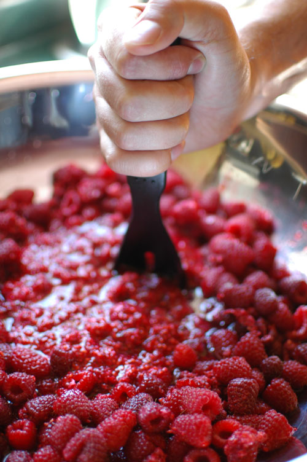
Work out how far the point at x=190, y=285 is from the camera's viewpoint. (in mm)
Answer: 322 millimetres
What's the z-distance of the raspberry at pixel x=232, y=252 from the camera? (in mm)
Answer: 320 millimetres
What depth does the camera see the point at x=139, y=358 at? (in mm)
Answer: 278 millimetres
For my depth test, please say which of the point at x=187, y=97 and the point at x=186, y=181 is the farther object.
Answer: the point at x=186, y=181
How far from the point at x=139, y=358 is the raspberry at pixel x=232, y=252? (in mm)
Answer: 76 millimetres
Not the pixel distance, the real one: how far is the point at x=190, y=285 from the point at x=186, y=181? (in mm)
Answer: 81 millimetres
